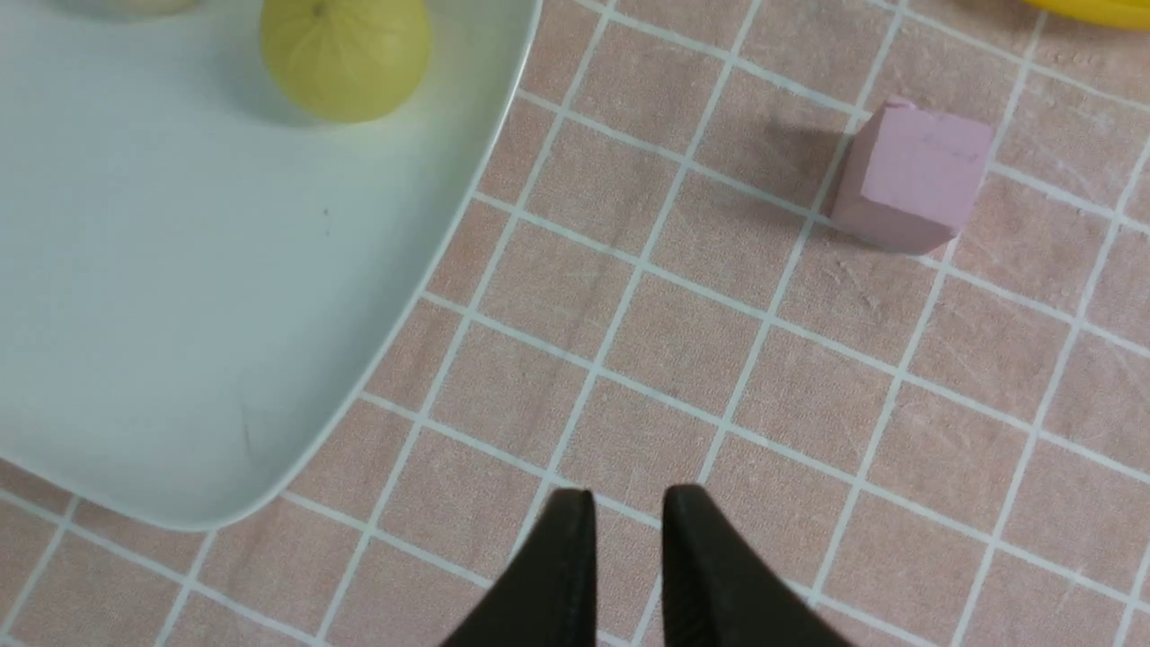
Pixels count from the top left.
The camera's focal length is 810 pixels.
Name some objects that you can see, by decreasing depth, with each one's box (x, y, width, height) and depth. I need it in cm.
- white tray: [0, 0, 541, 529]; 28.2 cm
- pink block: [831, 99, 164, 155]; 25.5 cm
- yellow plastic object: [260, 0, 170, 122]; 25.1 cm

